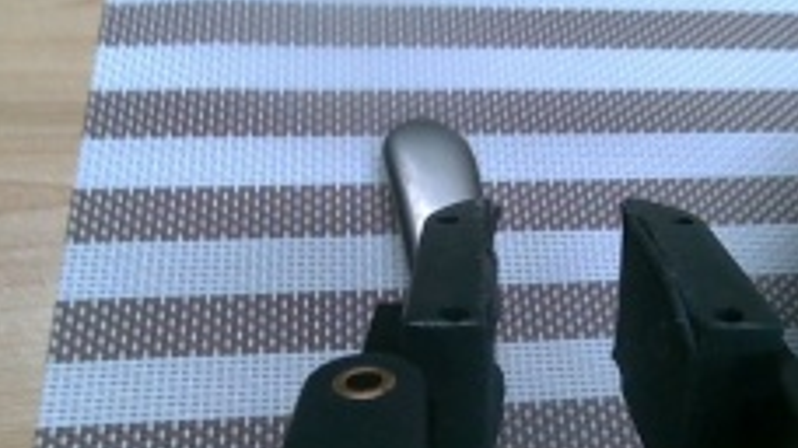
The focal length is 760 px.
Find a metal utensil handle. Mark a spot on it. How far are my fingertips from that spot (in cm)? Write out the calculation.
Where the fingertips would meet: pixel (550, 272), depth ~ 11.4 cm
Metal utensil handle: pixel (428, 173), depth ~ 14.7 cm
Forward = object depth - fingertip depth = 14.7 - 11.4 = 3.3 cm
Right of the fingertips ~ -2.1 cm
Down from the fingertips ~ -1.7 cm
Straight-line distance = sqrt(forward**2 + right**2 + down**2) = sqrt(3.3**2 + (-2.1)**2 + (-1.7)**2) = 4.3 cm
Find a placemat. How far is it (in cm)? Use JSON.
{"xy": [267, 64], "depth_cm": 16.0}
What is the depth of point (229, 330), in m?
0.135
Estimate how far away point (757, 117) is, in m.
0.168
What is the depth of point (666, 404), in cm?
8.2
